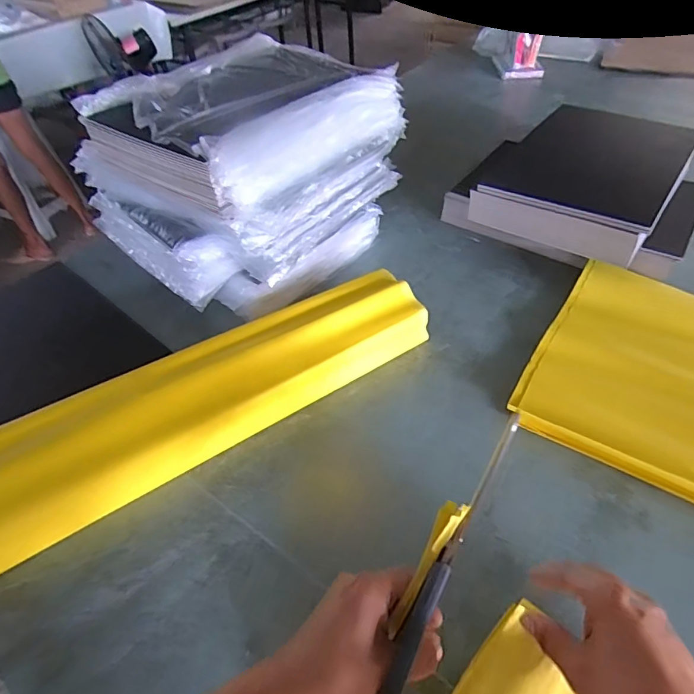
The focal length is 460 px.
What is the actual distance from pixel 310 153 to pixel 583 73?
134.6cm

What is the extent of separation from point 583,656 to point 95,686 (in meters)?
0.41

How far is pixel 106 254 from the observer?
3.067 feet

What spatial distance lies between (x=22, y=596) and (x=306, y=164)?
606 mm

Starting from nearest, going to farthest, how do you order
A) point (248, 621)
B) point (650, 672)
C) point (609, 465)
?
1. point (650, 672)
2. point (248, 621)
3. point (609, 465)

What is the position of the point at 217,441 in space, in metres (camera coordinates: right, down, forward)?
(-0.158, 0.116, 0.567)

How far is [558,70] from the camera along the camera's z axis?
1.54m

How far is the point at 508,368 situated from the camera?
63.0 centimetres

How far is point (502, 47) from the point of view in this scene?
1549mm

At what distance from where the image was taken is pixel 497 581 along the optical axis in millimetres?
448

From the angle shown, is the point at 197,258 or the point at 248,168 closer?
the point at 248,168

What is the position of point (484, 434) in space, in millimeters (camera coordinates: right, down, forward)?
(166, 106, 561)

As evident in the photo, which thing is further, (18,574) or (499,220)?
(499,220)

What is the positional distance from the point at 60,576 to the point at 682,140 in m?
1.12

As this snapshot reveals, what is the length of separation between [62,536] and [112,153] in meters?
0.54

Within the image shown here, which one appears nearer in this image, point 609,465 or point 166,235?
point 609,465

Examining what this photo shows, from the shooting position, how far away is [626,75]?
4.825ft

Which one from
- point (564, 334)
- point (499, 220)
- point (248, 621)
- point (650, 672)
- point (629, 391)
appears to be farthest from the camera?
point (499, 220)

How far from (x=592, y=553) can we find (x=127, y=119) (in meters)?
0.79

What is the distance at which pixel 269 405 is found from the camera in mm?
591

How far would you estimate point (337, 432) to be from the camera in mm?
575

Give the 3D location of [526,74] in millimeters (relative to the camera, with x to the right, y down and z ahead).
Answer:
(572, -869, 1478)

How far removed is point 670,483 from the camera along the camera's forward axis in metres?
0.50
